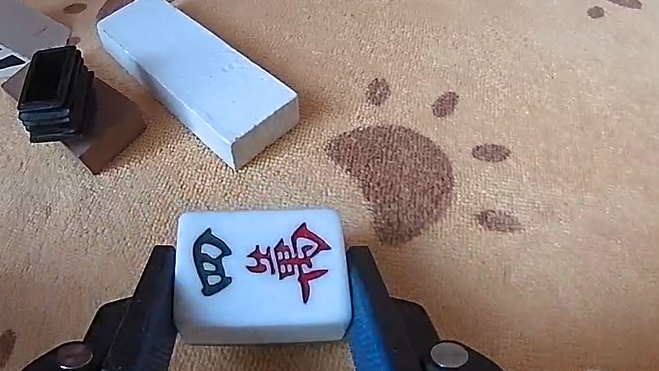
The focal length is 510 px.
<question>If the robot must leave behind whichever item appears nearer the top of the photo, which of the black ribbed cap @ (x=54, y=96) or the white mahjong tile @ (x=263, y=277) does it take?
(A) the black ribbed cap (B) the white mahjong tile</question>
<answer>(B) the white mahjong tile</answer>
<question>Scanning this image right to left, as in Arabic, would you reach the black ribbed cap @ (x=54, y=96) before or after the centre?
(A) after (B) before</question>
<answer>(A) after</answer>
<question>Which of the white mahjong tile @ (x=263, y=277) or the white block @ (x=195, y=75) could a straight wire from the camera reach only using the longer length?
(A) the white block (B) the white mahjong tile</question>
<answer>(A) the white block</answer>
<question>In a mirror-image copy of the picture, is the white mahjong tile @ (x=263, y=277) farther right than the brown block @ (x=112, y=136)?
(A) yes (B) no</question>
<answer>(B) no</answer>
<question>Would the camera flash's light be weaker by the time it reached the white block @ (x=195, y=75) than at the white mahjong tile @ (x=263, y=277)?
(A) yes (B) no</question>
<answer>(A) yes</answer>
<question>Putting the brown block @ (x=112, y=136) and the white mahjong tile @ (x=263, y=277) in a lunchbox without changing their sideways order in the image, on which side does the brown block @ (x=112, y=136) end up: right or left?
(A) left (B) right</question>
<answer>(A) left</answer>
